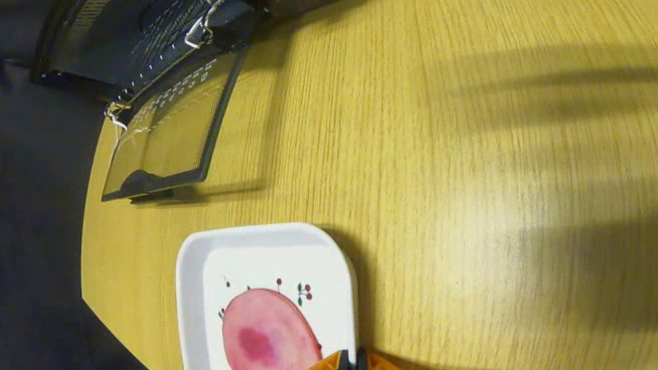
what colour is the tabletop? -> light yellowish brown
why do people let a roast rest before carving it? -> Resting helps the meat hold on to its juices when it's cut.
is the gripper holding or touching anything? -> Its orange tips are at the edge of the white dish by the pink item, but it's not clear whether it's gripping anything.
Tell me if the surface at x=127, y=314 is beyond 50 centimeters from the camera. Write 1 for yes and 0 for no. -> 0
What depth would a depth sensor at the camera report for the wood-grain table near x=565, y=157? No need to be exact. -> 10 centimeters.
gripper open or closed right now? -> looks closed or nearly closed
Is it the case that the round pink ham slice near x=267, y=343 is closer to the camera than the square white plate near x=213, y=278? Write 1 for yes and 0 for no. -> 1
